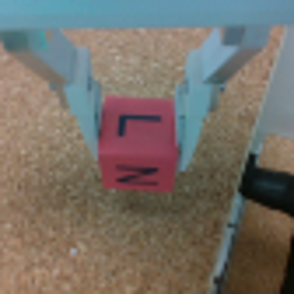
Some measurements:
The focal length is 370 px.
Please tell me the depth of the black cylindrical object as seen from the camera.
About 29.7cm.
